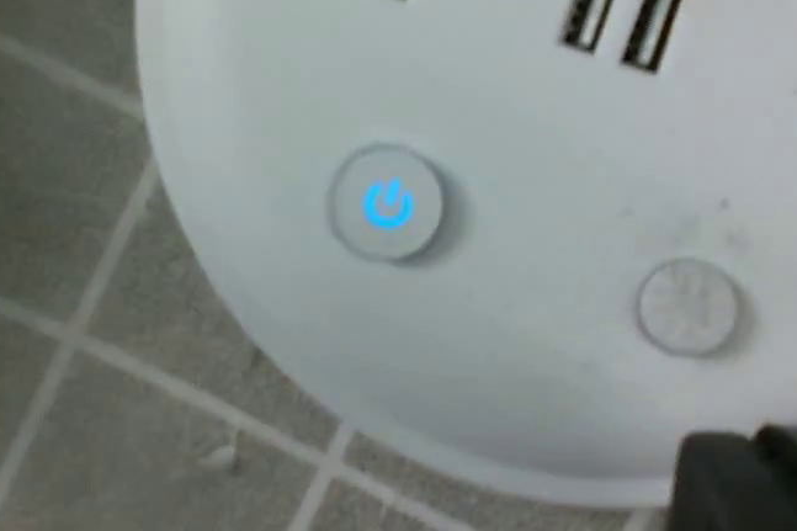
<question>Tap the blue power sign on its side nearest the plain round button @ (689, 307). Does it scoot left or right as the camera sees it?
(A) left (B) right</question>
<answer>A</answer>
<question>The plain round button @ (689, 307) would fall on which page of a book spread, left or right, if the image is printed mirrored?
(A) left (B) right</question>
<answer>A</answer>
